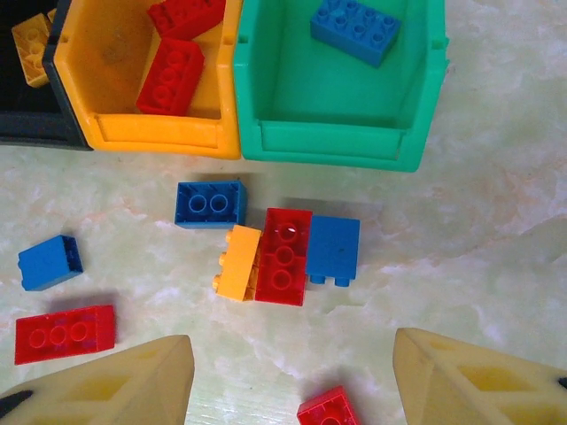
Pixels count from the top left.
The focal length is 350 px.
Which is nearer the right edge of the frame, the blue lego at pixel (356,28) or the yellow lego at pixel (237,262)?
the blue lego
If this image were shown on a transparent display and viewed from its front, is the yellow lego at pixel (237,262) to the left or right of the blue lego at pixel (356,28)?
left
